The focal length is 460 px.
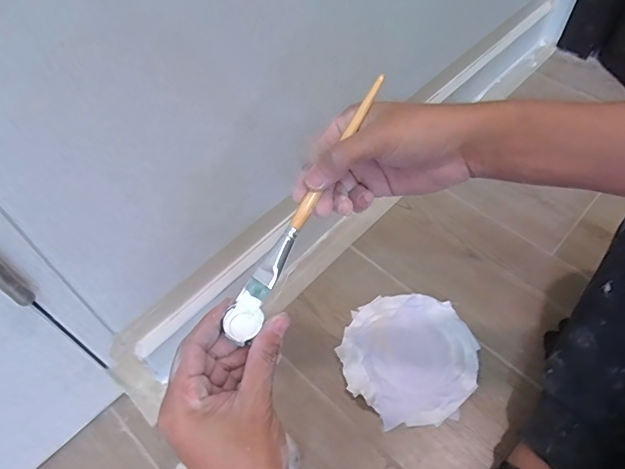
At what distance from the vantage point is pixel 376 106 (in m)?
0.346

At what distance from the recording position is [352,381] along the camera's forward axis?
0.597 meters

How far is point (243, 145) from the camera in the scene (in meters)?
0.502

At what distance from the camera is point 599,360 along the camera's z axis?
18.89 inches

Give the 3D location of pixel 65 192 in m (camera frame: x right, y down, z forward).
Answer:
(-0.198, -0.034, 0.370)

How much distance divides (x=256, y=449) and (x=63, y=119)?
0.265 meters

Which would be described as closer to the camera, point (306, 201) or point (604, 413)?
point (306, 201)

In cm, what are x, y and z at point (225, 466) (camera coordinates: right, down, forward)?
(-5.3, 14.3, 28.5)

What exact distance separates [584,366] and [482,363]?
0.473 feet

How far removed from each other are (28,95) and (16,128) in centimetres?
2.5

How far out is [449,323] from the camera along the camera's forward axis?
0.636 m

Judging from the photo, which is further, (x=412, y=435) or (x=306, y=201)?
(x=412, y=435)

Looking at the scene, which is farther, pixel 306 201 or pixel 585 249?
pixel 585 249

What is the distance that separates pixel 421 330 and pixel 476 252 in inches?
6.63

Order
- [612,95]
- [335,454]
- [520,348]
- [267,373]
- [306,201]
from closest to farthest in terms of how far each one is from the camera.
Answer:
1. [267,373]
2. [306,201]
3. [335,454]
4. [520,348]
5. [612,95]

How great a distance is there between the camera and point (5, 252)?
35.9cm

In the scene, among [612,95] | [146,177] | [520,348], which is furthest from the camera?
[612,95]

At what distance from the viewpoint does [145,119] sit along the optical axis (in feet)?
1.272

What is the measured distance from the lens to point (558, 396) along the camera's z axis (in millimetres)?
491

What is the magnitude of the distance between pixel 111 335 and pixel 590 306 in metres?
0.533

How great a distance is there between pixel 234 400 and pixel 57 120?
23.2cm

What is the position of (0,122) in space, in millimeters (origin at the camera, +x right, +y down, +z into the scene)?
(-204, -73, 303)

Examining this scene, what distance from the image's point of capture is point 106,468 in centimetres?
55.0
